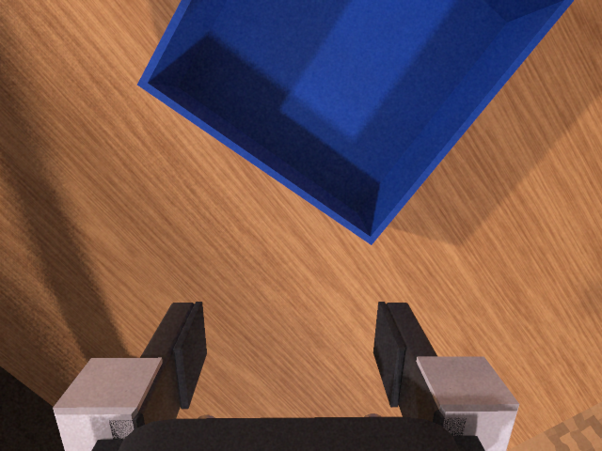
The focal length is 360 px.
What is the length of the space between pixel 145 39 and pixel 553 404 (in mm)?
505

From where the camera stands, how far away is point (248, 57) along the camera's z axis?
25.9cm

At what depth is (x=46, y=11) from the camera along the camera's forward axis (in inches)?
9.89

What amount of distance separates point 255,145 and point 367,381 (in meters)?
0.26

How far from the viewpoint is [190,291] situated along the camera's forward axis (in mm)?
324

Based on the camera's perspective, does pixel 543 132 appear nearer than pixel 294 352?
Yes

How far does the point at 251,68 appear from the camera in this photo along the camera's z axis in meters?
0.26

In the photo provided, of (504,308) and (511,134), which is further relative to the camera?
(504,308)

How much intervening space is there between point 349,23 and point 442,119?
9.5 centimetres

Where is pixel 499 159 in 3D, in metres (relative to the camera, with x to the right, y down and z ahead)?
(0.160, -0.053, 0.287)

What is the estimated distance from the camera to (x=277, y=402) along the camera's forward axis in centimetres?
36.6

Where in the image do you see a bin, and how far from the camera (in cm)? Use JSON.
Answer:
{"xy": [343, 87], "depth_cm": 26.6}

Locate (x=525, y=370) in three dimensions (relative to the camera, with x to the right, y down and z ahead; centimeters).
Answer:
(22.3, 14.5, 35.5)

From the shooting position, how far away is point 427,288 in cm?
32.4

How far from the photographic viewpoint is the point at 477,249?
312 mm

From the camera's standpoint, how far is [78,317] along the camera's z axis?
0.33 metres

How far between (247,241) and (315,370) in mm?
150

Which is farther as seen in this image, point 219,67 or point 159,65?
point 219,67
